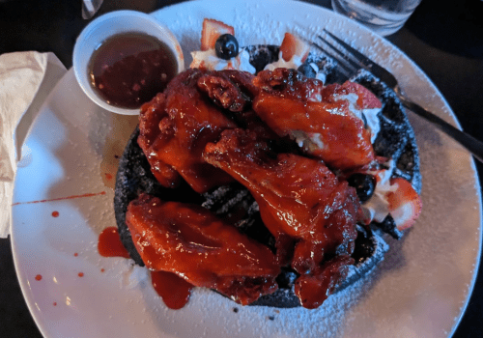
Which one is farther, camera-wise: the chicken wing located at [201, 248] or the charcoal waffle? the charcoal waffle
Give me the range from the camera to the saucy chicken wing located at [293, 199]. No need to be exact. about 21 cm
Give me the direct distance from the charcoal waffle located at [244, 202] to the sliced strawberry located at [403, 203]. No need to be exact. about 10 cm
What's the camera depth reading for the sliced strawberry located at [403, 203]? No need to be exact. about 26 cm
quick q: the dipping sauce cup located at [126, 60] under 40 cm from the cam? yes
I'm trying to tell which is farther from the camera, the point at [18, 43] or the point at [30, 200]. the point at [18, 43]
